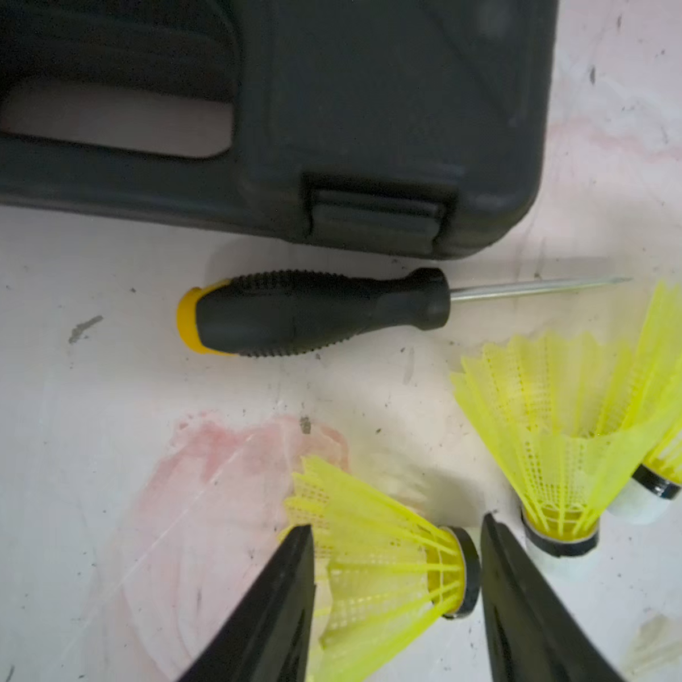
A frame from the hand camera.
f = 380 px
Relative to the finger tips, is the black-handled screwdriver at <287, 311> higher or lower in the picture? higher
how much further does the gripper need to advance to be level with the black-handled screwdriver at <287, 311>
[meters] 0.046 meters
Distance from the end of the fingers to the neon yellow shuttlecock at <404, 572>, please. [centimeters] 2.8 centimeters
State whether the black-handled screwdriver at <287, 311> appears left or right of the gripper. left
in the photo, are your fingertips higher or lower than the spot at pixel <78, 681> higher
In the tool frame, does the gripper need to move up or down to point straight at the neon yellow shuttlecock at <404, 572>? down
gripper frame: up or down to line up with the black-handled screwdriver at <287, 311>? up
